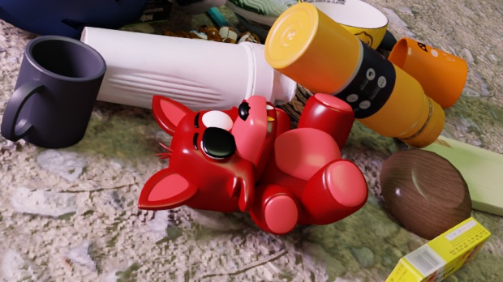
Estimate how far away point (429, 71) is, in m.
1.05
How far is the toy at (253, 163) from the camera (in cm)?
70.0
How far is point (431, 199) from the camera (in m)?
0.81
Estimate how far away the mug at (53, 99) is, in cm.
66.8
